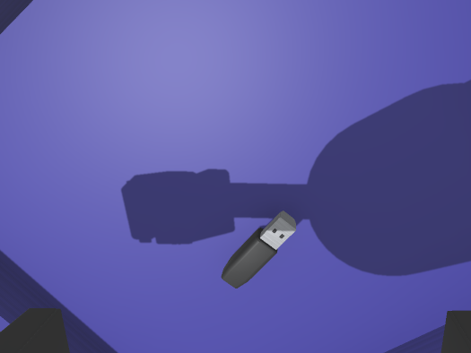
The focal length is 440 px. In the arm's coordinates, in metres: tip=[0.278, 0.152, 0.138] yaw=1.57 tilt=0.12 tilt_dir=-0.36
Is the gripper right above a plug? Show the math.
Plug: pixel (257, 250)
Where the gripper would land: (268, 246)
Gap right in the image: about -0.004 m
Gap up in the image: about -0.001 m
Image right, in the arm's axes = (cos(yaw), sin(yaw)) = (cos(1.57), sin(1.57)) = (0.001, 1.000)
Image up, in the arm's axes = (-sin(yaw), cos(yaw)) = (-1.000, 0.001)
Move = gap right * image right + gap up * image up = -0.004 * (0.001, 1.000) + (-0.001) * (-1.000, 0.001) = (0.001, -0.004) m
New position = tip + move = (0.278, 0.152) + (0.001, -0.004) = (0.279, 0.148) m
Distance to move = sqrt(0.001^2 + (-0.004)^2) = 0.004 m
Lined up (within 0.02 m)? 0.004 < 0.02, so yes
